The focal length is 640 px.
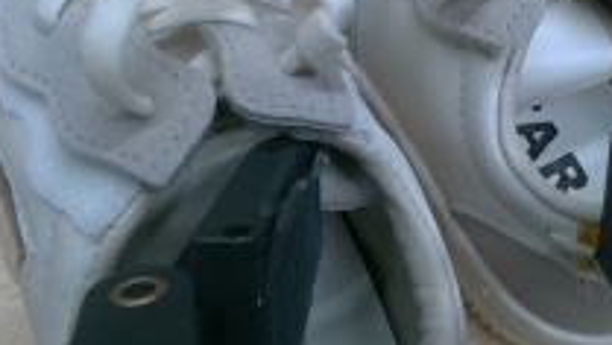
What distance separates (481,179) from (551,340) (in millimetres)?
45

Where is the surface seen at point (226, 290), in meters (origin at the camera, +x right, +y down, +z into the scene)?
(-0.008, 0.012, 0.070)

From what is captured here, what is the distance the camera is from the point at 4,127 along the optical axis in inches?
4.21

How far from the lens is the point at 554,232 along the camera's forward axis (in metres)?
0.100

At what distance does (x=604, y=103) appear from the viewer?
0.416ft

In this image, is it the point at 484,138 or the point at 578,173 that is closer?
the point at 484,138

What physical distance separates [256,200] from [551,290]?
6.4 cm

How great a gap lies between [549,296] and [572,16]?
0.174ft

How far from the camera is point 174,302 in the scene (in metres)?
0.067

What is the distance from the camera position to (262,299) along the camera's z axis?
0.069m

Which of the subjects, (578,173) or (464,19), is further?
(578,173)

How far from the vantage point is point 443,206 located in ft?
0.364

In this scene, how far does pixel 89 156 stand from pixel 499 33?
0.063 metres

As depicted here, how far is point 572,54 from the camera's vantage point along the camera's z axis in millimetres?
110

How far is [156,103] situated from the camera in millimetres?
94

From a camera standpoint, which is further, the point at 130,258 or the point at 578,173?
the point at 578,173

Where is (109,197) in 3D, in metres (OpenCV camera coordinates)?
(-0.027, 0.003, 0.096)

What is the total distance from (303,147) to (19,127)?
0.149 feet

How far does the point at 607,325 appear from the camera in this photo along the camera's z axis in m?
0.123

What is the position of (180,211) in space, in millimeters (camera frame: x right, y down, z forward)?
(-18, 6, 97)
